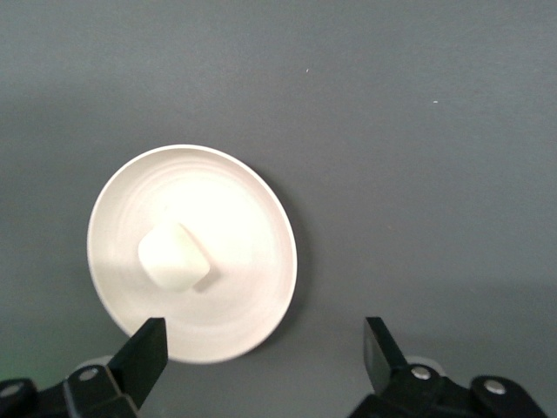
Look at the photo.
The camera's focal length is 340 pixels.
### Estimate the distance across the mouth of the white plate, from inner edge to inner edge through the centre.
0.19 metres

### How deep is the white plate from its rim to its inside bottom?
0.02 metres

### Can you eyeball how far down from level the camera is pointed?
78°

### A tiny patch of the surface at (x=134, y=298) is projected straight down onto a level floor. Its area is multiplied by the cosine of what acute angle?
23°

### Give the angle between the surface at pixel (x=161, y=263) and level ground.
11°

